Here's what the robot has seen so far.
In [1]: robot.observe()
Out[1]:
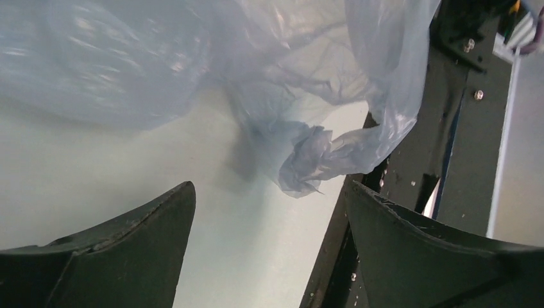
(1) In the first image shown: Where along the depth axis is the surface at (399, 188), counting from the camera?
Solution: 240 mm.
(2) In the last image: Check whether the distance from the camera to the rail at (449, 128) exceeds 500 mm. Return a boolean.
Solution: False
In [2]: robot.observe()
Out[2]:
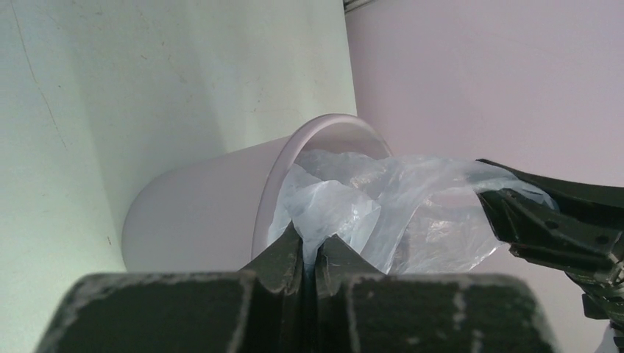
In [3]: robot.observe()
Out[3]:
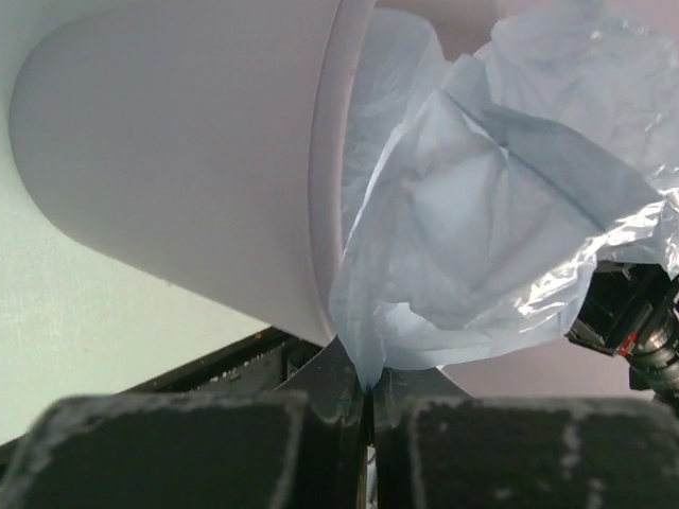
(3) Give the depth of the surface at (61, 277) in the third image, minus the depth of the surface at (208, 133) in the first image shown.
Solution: 150 mm.
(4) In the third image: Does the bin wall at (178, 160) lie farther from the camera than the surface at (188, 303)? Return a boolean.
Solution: False
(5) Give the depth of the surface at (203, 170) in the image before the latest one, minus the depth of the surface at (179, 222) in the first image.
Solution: 211 mm.
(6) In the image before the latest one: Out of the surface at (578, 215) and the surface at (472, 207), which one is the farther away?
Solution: The surface at (472, 207).
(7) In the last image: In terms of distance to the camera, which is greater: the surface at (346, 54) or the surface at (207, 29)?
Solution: The surface at (207, 29).
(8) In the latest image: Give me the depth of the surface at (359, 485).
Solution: 66 mm.
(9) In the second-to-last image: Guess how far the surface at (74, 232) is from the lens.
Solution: 338 mm.
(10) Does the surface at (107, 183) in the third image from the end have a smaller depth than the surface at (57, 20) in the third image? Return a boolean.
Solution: True
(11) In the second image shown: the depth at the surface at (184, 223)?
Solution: 309 mm.
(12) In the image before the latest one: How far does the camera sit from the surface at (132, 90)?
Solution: 395 mm.
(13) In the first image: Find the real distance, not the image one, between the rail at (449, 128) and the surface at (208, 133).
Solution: 231 mm.
